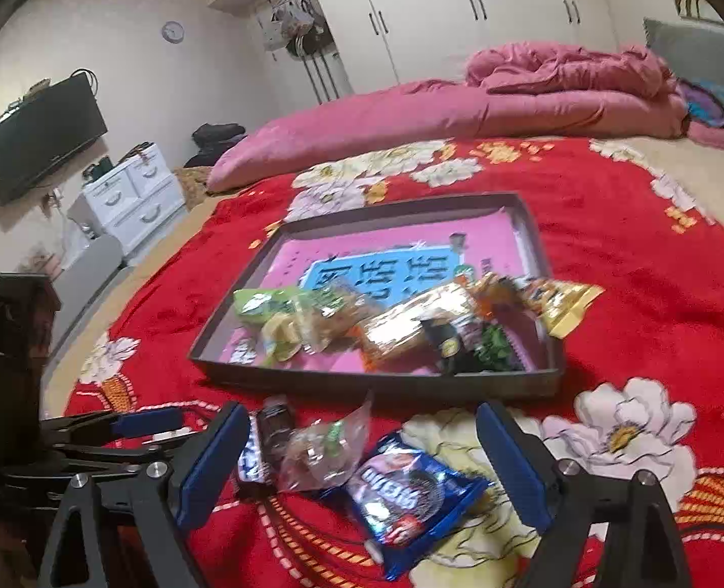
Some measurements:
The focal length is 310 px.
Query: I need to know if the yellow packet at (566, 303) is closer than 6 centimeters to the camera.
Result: no
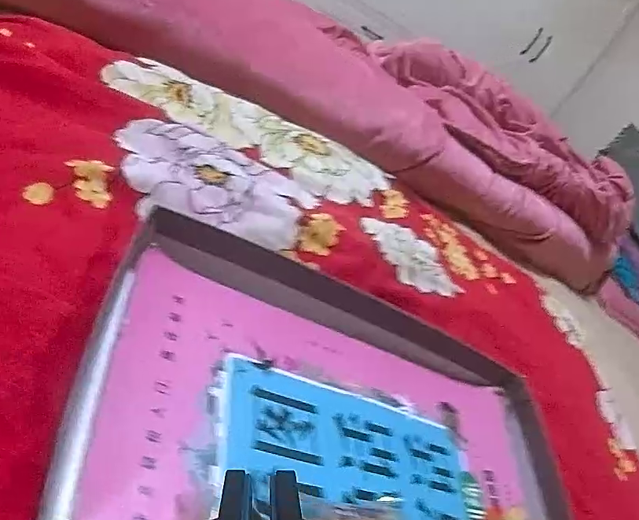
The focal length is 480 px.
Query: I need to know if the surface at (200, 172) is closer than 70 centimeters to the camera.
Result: yes
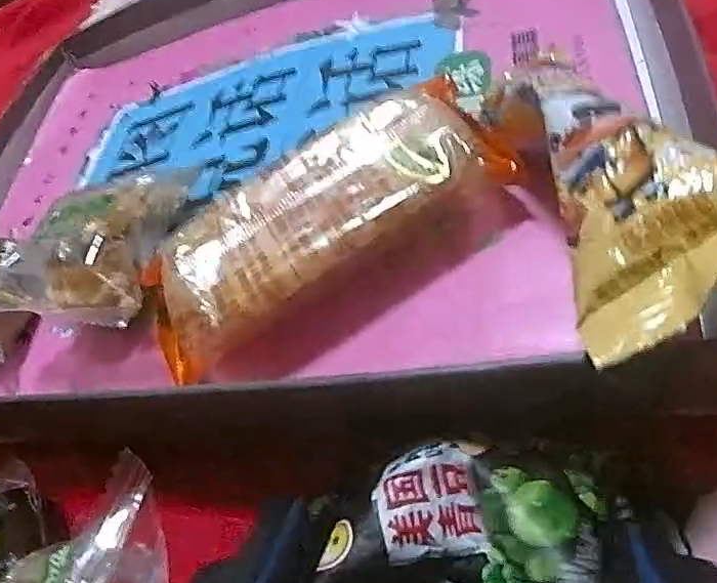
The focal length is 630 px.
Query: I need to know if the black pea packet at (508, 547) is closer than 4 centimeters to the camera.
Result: no
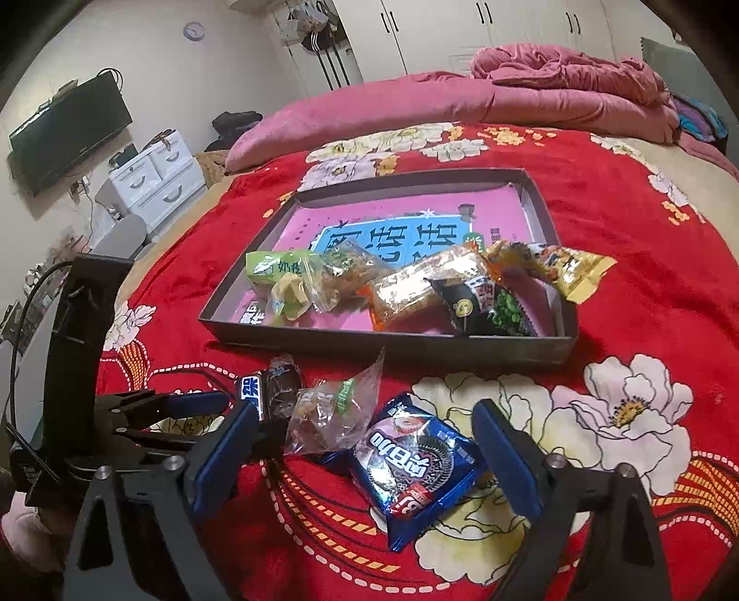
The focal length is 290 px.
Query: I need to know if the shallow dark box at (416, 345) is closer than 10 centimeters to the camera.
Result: no
